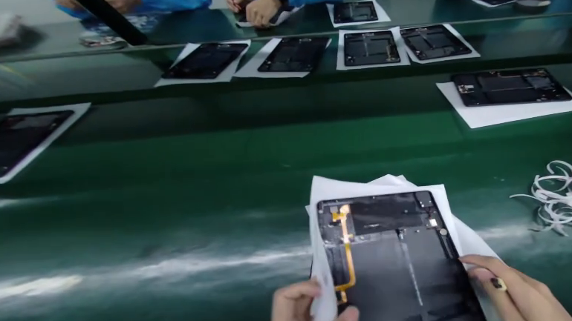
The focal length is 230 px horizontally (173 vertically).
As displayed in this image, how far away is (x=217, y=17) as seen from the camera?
119.9 centimetres

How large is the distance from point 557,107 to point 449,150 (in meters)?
0.283

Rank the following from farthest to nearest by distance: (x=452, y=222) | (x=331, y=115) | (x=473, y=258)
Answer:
(x=331, y=115), (x=452, y=222), (x=473, y=258)

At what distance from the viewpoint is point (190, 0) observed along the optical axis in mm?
1118

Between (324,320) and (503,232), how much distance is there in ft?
0.858

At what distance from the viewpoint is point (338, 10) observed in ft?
2.746

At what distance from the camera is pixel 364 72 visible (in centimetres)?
57.2

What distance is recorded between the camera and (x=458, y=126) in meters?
0.364

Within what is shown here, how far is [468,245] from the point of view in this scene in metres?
0.246

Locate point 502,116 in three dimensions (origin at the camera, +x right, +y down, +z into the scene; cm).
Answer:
(40.8, -11.7, 33.7)

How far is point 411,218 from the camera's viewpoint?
0.856 ft

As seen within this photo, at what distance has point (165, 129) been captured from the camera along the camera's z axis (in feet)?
2.048

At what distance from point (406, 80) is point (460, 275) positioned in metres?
0.535

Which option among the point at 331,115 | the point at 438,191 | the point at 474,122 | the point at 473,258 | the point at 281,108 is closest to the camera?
the point at 473,258

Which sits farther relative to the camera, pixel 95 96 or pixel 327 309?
pixel 95 96

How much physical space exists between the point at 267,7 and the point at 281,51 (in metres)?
0.232

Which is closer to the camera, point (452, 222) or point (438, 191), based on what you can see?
point (452, 222)

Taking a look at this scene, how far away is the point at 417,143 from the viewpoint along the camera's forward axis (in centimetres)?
37.9

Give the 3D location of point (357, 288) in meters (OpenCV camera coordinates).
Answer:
(0.068, 0.173, 0.230)

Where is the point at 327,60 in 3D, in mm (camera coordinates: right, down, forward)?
(108, -372, 653)

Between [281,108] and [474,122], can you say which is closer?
[474,122]

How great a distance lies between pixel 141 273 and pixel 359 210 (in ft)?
1.099

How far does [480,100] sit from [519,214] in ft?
1.081
